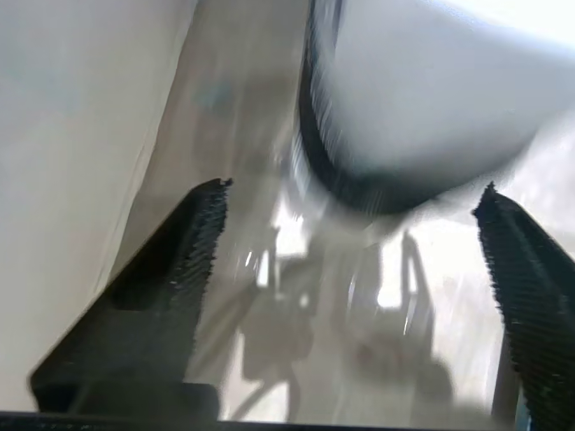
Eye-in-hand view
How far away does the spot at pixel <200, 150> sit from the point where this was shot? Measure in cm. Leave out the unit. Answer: 26.4
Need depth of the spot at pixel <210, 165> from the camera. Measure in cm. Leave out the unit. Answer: 26.3
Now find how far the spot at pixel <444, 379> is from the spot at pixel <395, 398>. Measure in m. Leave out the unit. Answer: 0.032
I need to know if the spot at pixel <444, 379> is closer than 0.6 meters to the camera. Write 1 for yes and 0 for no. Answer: 1
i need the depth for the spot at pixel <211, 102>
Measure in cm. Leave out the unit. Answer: 26.7
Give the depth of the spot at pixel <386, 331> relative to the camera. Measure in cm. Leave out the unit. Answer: 24.8
